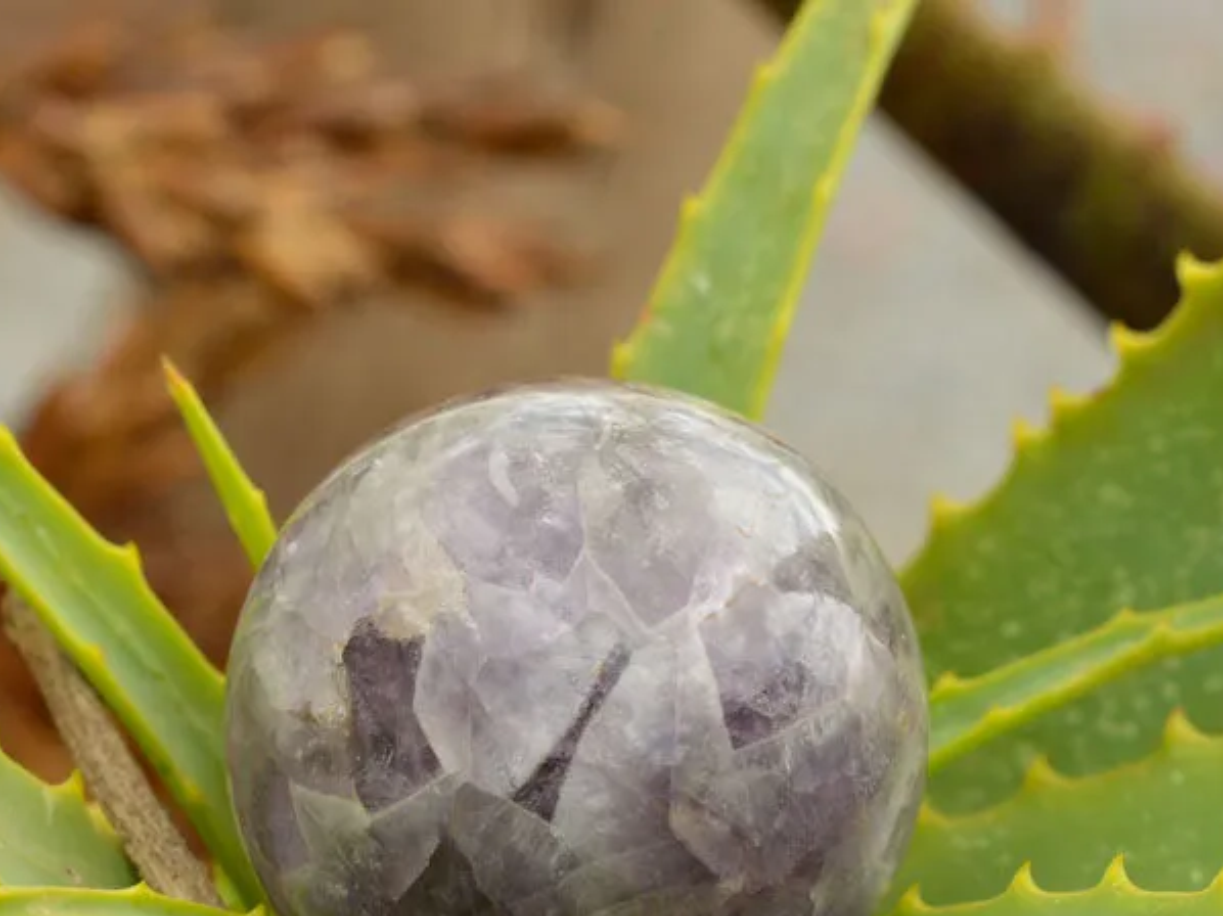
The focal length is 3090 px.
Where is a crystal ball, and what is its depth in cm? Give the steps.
Pixel: (575, 728)
Endpoints: (234, 683), (923, 773)
Apparent span = sqrt((923 - 234)^2 + (773 - 683)^2) = 695 px
Physical span: about 5.8 cm
Depth = focal length * physical span / apparent span = 3090 * 5.8 / 695 = 25.8 cm
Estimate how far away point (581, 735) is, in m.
0.252
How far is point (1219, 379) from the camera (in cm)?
31.4
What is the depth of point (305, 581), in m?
0.264
